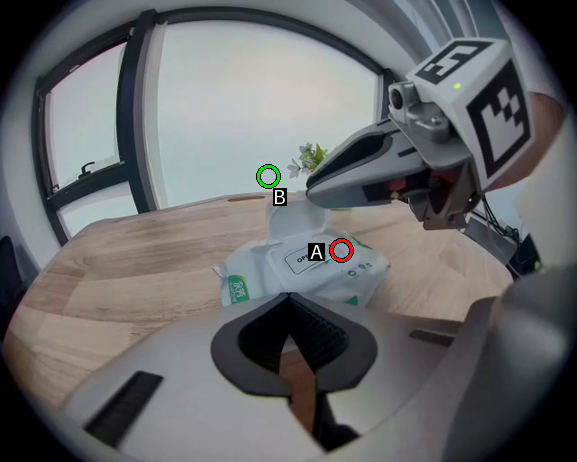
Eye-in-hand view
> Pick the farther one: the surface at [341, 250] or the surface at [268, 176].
The surface at [268, 176].
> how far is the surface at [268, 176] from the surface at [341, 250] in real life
75.3 centimetres.
